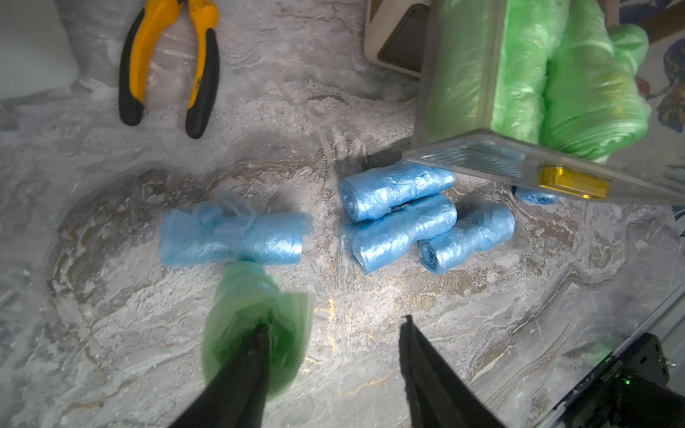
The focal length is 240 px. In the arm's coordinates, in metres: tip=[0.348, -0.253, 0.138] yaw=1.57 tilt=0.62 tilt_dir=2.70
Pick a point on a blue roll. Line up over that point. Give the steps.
Blue roll: pixel (379, 189)
Spot straight below the gripper: (297, 275)
Gap right in the image ≈ 0.063 m
Gap up in the image ≈ 0.070 m
Image right, in the arm's axes = (cos(yaw), sin(yaw)) = (cos(1.57), sin(1.57)) = (0.001, 1.000)
Image up, in the arm's axes = (-sin(yaw), cos(yaw)) = (-1.000, 0.001)
Move = gap right · image right + gap up · image up = 0.063 · (0.001, 1.000) + 0.070 · (-1.000, 0.001) = (-0.070, 0.063) m
New position = tip + move = (0.348, -0.253) + (-0.070, 0.063) = (0.278, -0.190) m
Distance to move = √((-0.070)² + 0.063²) = 0.094 m
Lined up to begin with (within 0.02 m)? 0.094 ≥ 0.02, so no
